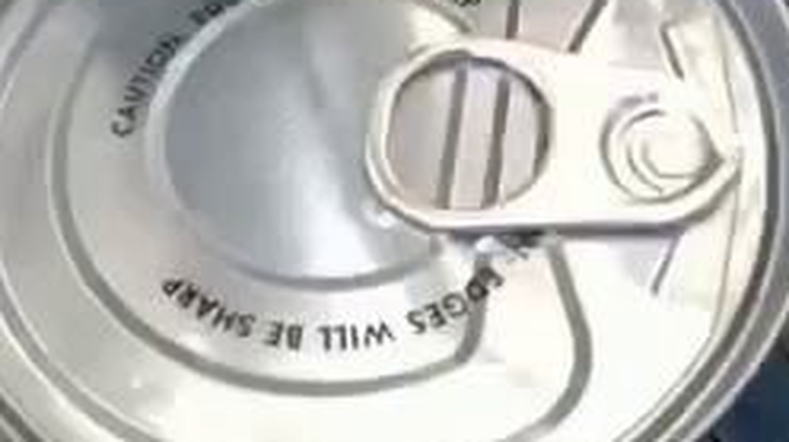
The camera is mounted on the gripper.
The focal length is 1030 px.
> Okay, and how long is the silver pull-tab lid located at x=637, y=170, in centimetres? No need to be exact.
3
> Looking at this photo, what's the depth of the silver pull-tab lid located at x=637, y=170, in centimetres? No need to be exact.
7
